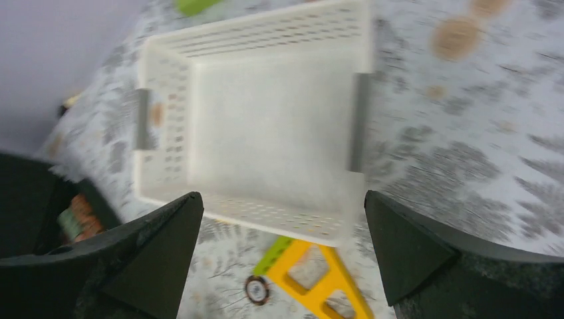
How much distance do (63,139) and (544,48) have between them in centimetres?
82.3

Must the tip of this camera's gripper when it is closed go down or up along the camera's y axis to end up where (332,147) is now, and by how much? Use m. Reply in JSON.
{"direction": "up", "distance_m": 0.036}

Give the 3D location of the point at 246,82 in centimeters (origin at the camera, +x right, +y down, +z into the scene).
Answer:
(-5.2, -10.9, 38.7)

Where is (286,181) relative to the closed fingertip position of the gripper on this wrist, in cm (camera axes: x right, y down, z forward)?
(0.4, 0.4, 20.8)

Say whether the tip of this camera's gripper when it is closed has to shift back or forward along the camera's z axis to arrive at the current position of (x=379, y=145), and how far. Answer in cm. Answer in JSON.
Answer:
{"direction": "forward", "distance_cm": 15.4}

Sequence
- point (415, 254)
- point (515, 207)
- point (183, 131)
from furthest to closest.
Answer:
point (183, 131) → point (515, 207) → point (415, 254)

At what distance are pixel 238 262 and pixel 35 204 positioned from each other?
18.82 inches

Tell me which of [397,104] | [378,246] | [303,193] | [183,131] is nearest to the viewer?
[378,246]

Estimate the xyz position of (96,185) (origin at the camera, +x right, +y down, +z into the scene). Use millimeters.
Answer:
(-379, 46, 573)

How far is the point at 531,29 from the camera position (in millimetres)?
241

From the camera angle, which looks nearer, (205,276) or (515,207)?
(515,207)

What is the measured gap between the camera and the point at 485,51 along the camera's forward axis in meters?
0.256

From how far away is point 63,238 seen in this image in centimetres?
59.0

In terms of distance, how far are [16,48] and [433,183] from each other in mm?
668

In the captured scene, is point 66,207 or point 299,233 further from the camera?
point 66,207

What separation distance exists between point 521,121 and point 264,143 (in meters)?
0.263

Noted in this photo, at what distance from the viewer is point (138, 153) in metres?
0.371

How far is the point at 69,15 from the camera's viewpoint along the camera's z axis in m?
0.473

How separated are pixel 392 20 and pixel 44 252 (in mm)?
790

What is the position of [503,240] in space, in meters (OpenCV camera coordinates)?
(0.193, 0.068, 0.251)

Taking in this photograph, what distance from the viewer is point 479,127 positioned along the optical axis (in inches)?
10.21

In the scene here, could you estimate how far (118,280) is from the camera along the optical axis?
0.250 ft

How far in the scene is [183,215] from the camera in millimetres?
122

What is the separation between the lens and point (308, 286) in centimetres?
34.3

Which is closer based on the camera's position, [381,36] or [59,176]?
[381,36]

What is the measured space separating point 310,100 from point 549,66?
0.216 meters

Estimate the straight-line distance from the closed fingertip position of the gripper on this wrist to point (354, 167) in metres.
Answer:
0.101
